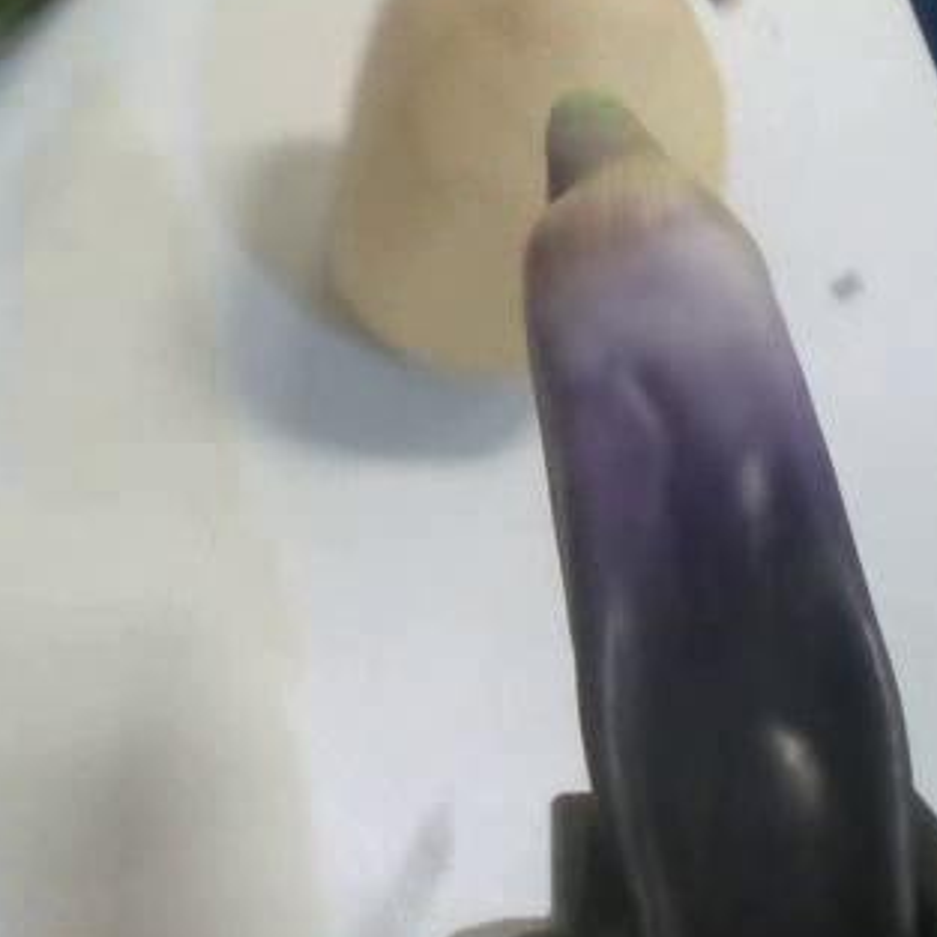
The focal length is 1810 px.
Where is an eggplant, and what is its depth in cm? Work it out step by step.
Position in the image: (743, 728)
Edges: (579, 663), (873, 609)
Apparent span = √((873 − 579)² + (663 − 609)²) = 299 px
Real span ≈ 2.7 cm
Distance from the camera = focal length × real span ÷ apparent span = 1810 × 2.7 ÷ 299 = 16.3 cm
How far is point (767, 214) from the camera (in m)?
0.399
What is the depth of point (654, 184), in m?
0.184
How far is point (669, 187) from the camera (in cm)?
18.4
